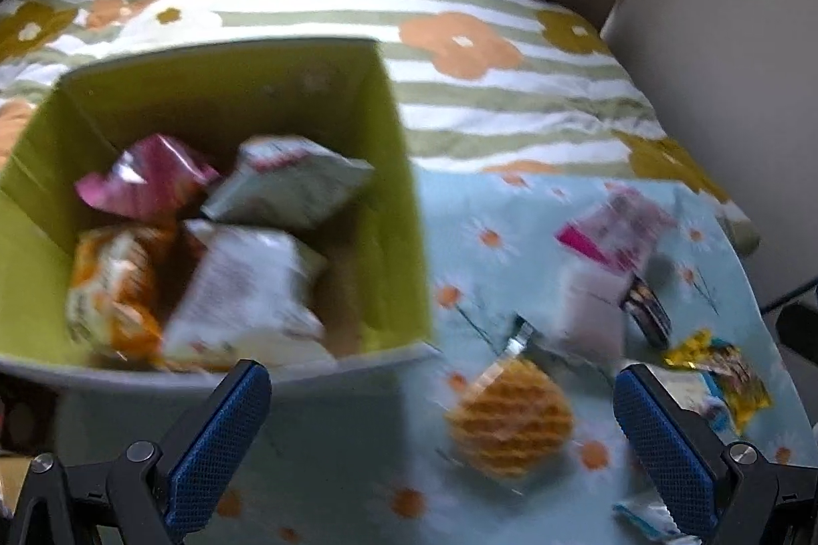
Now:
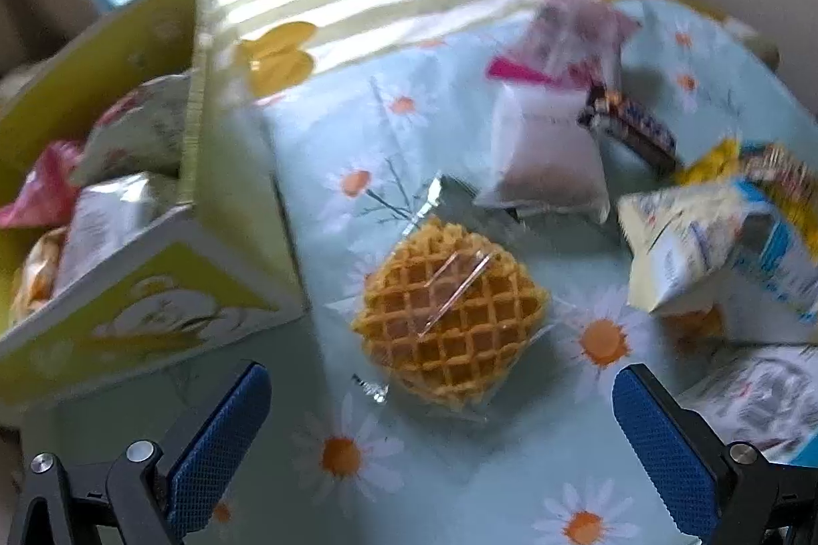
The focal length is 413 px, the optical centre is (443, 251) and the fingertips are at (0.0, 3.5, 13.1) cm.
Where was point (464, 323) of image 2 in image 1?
[526, 431]
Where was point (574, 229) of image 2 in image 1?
[594, 377]
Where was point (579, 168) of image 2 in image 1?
[611, 339]
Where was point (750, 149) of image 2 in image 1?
[717, 345]
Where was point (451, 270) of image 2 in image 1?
[527, 396]
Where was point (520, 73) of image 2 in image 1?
[583, 246]
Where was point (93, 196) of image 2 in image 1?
[236, 242]
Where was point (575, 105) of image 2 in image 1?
[619, 291]
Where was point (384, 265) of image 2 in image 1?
[481, 379]
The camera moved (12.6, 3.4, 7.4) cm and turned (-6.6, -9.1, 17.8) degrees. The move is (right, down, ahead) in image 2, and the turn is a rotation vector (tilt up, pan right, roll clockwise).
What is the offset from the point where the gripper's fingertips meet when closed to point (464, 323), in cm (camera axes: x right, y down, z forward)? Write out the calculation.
Match in image 1: (526, 431)
Lens distortion: too large to triangulate
Estimated depth ≈ 19.9 cm
Right of the camera = (x − centre x) × depth / focal length = (464 − 443) × 19.9 / 413 = 1.0 cm
Down from the camera = (y − centre y) × depth / focal length = (323 − 251) × 19.9 / 413 = 3.5 cm
Offset = (right, down, depth) − fingertips = (1.0, 3.5, 19.9) − (0.0, 3.5, 13.1) = (1.0, 0.0, 6.8) cm
Would the fingertips close on that exact spot? no
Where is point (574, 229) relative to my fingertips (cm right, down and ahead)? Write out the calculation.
Match in image 1: (594, 377)
Lens distortion: too large to triangulate
Estimated depth ≈ 25.0 cm
Right of the camera ≈ 8.2 cm
Down from the camera ≈ -1.4 cm
Offset = (right, down, depth) − fingertips = (8.2, -1.4, 25.0) − (0.0, 3.5, 13.1) = (8.2, -4.9, 11.9) cm
Would the fingertips close on that exact spot? no
